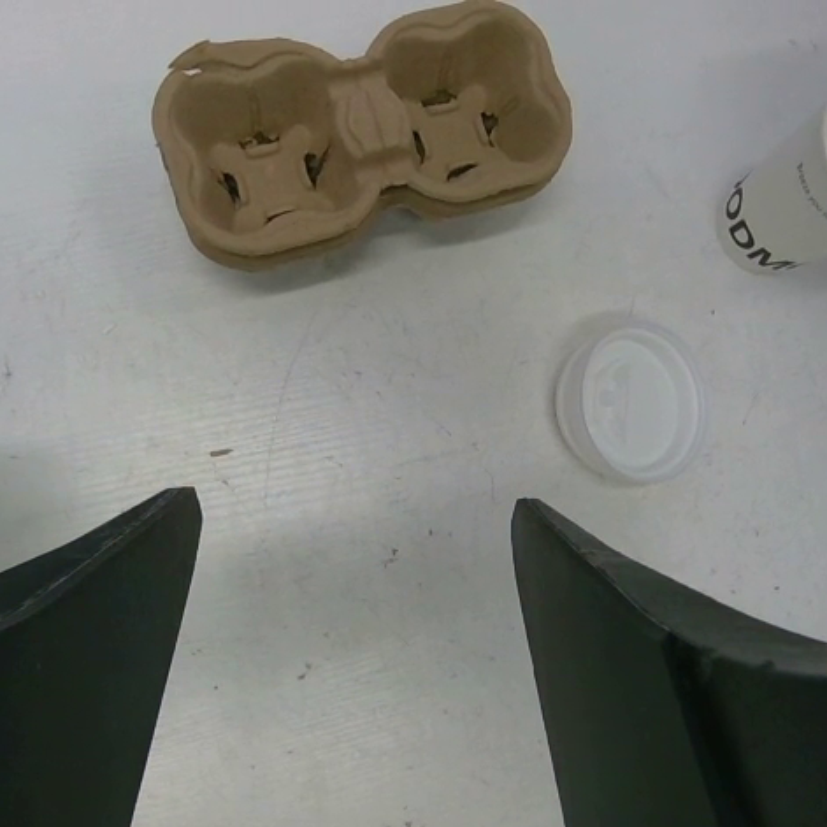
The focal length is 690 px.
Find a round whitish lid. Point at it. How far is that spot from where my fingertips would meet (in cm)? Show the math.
Where the fingertips would meet: at (352, 509), depth ≈ 14.9 cm
Round whitish lid: at (631, 402), depth ≈ 41.4 cm
Ahead = object depth − fingertip depth = 41.4 − 14.9 = 26.5 cm
Right of the fingertips ≈ 15.8 cm
Down from the fingertips ≈ -3.3 cm
Distance = √(ahead² + right² + down²) = √(26.5² + 15.8² + (-3.3)²) = 31.0 cm
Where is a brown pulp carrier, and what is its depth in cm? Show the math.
Location: (287, 141)
Opposite edges: (169, 172), (554, 69)
Size in the image = √((554 − 169)² + (172 − 69)²) = 399 px
Actual size ≈ 21.0 cm
Depth = focal length × actual size / size in the image = 690 × 21.0 / 399 = 36.3 cm
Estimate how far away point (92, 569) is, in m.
0.10
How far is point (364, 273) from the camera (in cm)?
41.0
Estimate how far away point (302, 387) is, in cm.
39.9
